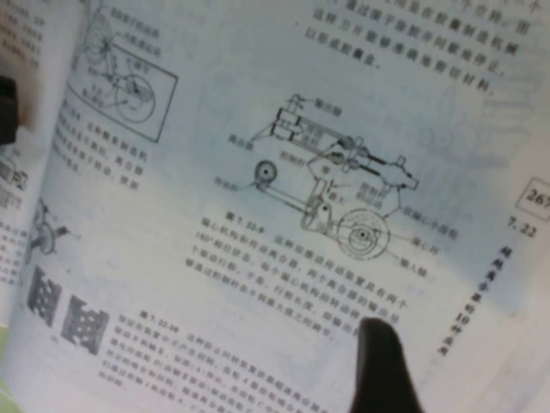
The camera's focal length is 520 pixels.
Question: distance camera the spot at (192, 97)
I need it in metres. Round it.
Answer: I'd estimate 0.16 metres.

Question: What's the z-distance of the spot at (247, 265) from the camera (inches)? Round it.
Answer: About 7 inches from the camera.

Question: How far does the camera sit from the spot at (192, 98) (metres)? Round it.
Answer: Close to 0.16 metres.

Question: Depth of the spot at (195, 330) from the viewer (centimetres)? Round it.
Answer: About 18 centimetres.

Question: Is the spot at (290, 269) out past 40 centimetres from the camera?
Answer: no

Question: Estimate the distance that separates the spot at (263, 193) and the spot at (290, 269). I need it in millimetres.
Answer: Roughly 26 millimetres in a straight line.

